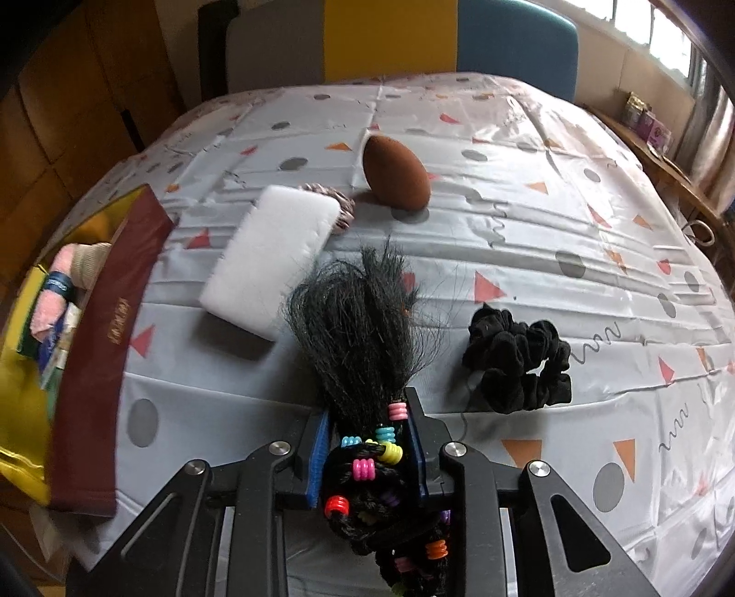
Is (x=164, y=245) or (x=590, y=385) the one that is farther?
(x=164, y=245)

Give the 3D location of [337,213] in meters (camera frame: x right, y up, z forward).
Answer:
(-0.017, 0.067, 0.167)

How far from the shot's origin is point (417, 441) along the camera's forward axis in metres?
0.082

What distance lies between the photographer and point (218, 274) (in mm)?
149

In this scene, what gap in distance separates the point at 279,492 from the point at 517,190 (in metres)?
0.296

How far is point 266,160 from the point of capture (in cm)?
27.2

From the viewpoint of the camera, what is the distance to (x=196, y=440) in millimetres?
124

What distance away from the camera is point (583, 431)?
0.118 m

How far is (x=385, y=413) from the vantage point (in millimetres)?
96

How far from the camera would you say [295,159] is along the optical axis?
0.873 feet

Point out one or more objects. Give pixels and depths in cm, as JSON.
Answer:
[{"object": "beaded hair tuft", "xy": [363, 331], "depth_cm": 10.0}, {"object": "patterned tablecloth", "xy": [528, 239], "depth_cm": 19.3}]

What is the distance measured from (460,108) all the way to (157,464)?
0.551 m

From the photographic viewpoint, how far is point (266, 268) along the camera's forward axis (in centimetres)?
14.9

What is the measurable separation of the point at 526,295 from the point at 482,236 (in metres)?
0.058

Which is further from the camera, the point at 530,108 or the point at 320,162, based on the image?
the point at 530,108

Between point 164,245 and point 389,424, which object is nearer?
point 389,424

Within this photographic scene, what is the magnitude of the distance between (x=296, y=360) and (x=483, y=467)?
111 millimetres

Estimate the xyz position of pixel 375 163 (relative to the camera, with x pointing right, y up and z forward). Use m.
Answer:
(0.007, 0.120, 0.191)
